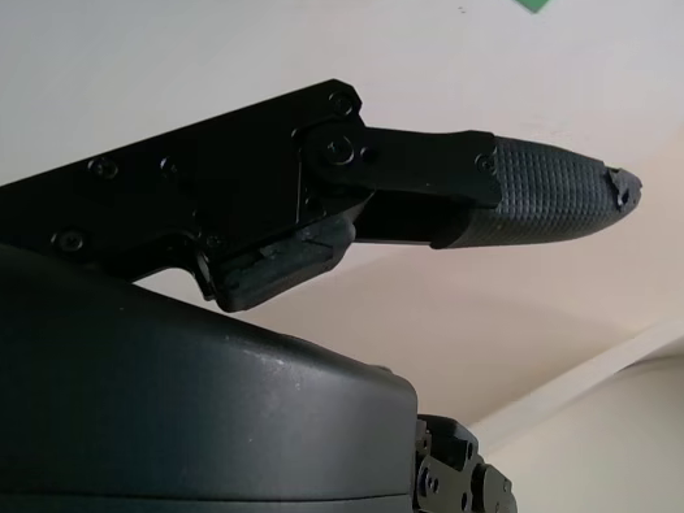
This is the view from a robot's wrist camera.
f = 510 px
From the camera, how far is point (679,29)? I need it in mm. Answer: Its depth is about 506 millimeters.
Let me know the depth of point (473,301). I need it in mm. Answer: Close to 616 millimeters.
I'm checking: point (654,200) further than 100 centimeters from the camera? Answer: nope
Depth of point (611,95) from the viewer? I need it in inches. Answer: It's 22 inches away.
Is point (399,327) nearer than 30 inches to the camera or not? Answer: yep
